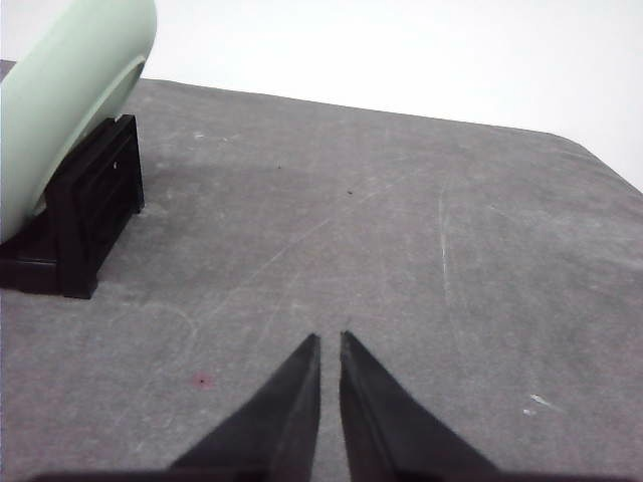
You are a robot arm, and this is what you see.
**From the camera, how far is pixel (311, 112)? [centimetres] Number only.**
64

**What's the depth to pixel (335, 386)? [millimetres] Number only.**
252

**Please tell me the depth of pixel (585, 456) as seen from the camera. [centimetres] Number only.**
24

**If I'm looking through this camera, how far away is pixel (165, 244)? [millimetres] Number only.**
339

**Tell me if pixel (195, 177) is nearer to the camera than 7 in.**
Nope.

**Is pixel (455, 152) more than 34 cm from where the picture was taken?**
Yep.

